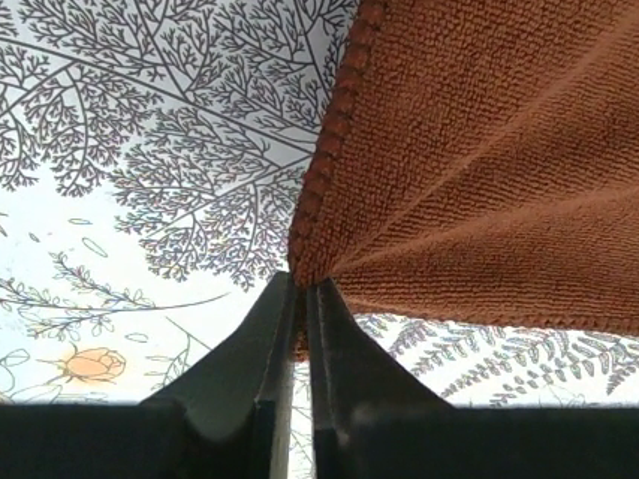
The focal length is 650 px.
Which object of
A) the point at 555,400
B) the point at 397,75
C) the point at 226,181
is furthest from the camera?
the point at 555,400

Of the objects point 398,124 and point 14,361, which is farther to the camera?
point 14,361

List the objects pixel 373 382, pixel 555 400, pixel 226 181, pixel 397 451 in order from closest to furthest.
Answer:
pixel 397 451 < pixel 373 382 < pixel 226 181 < pixel 555 400

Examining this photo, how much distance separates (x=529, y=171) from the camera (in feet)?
0.512

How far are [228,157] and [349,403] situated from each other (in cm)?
10.1

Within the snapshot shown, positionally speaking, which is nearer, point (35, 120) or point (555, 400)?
point (35, 120)

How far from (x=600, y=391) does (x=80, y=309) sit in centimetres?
19.1

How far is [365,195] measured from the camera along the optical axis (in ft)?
0.482

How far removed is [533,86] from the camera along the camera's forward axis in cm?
14.1

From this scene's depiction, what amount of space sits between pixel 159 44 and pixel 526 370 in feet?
0.561

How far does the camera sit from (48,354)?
0.682 feet

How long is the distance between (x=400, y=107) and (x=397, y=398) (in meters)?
0.078

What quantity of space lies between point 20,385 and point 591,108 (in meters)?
0.195

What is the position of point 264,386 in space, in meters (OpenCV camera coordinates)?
(-0.007, 0.019, 0.083)

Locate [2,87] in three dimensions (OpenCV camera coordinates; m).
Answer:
(-0.074, -0.035, 0.147)

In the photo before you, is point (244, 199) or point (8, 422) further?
point (244, 199)

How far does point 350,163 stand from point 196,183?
0.047 metres

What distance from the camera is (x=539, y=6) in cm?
13.1

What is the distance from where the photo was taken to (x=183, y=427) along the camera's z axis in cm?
3.6

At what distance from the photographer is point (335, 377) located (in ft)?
0.283

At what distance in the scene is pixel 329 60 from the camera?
150 mm

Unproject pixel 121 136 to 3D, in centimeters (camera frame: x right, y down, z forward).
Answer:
(-4.9, -2.6, 15.8)

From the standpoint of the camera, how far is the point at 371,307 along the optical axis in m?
0.177
